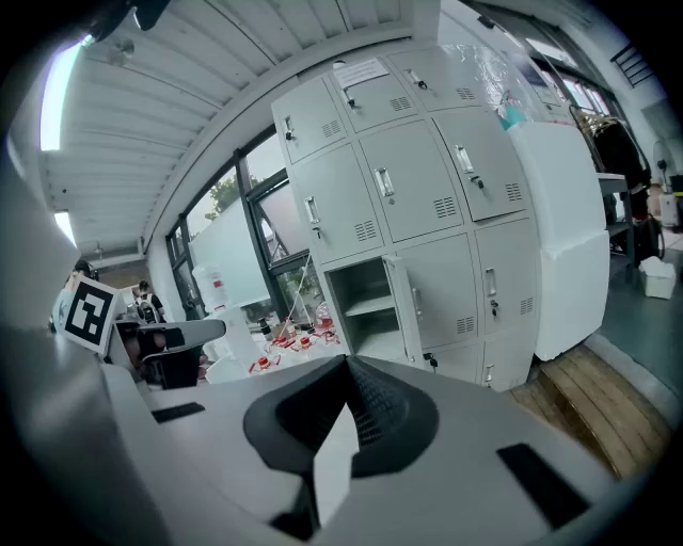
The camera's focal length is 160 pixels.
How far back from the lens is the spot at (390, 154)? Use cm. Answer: 52.1 cm.
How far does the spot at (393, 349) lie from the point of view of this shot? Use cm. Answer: 71.6 cm.
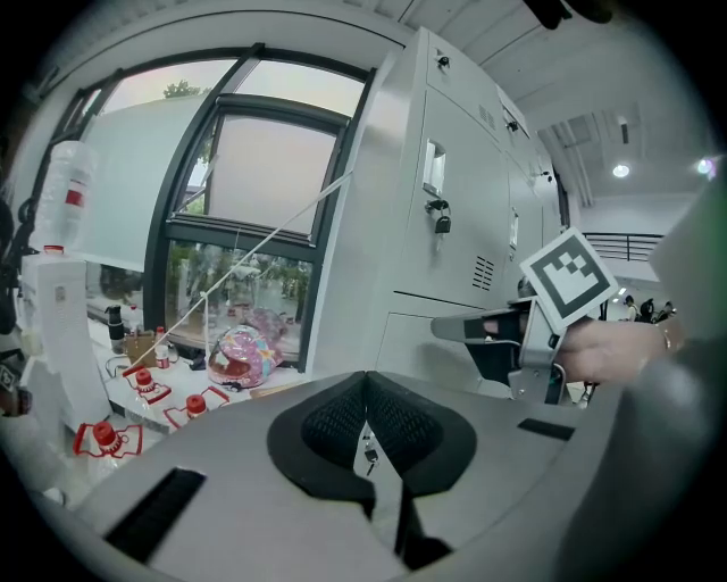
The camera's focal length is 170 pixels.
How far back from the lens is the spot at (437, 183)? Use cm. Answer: 25.3 cm.
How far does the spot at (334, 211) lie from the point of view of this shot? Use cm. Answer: 88.2 cm.
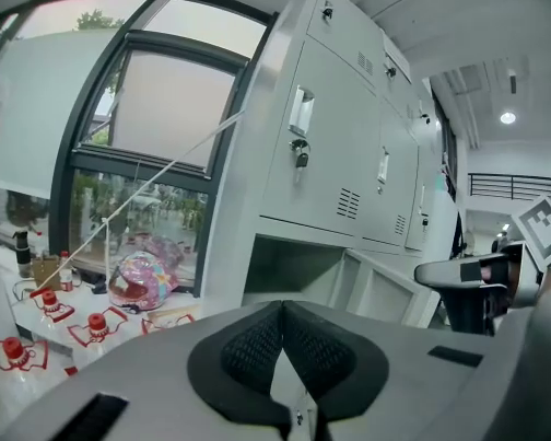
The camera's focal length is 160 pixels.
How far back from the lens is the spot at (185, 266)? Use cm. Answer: 104.8 cm.
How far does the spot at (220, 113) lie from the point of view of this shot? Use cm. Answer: 93.9 cm.
